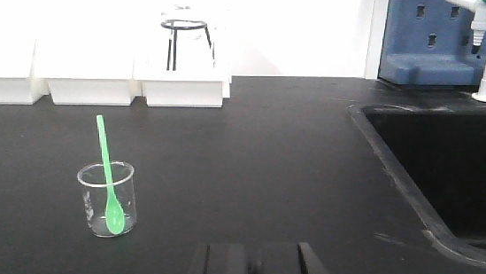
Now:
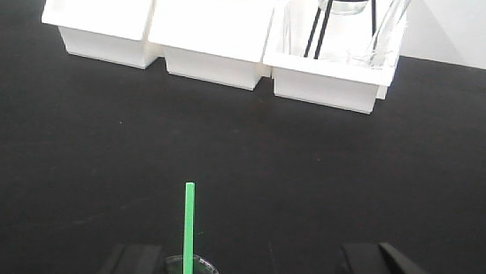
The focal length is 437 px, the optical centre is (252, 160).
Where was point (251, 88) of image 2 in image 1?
[128, 103]
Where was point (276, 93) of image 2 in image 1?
[149, 104]
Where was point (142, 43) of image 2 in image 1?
[28, 80]
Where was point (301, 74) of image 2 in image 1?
[165, 83]
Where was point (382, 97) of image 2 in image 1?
[228, 95]
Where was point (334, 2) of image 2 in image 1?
[178, 31]
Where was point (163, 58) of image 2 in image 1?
[48, 94]
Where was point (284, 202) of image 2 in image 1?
[168, 156]
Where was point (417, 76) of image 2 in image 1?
[249, 85]
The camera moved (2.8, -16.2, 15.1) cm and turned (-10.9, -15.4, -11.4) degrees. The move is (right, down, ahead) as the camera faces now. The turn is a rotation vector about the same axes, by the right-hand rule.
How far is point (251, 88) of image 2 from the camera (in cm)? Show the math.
Same point in image 1: (128, 103)
Lens distortion: small
Without the rotation = (128, 103) rotated by (10.9, 15.4, 11.4) degrees = (267, 7)
Parallax in y = 7 - 88 = -81 px
Pixels from centre = 7 - 160 = -153 px
Depth = (focal length * move down - pixels from centre * move ahead) / parallax = (437 * (-16.2) - (-153) * 15.1) / (-81) = (-7079.4 - (-2310.3)) / (-81) = -4769.1 / (-81) = 58.9 cm
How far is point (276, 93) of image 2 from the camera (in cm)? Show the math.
Same point in image 1: (149, 104)
Lens distortion: small
Without the rotation = (149, 104) rotated by (10.9, 15.4, 11.4) degrees = (288, 10)
Parallax in y = 10 - 93 = -83 px
Pixels from centre = 10 - 160 = -150 px
Depth = (focal length * move down - pixels from centre * move ahead) / parallax = (437 * (-16.2) - (-150) * 15.1) / (-83) = (-7079.4 - (-2265)) / (-83) = -4814.4 / (-83) = 58.0 cm
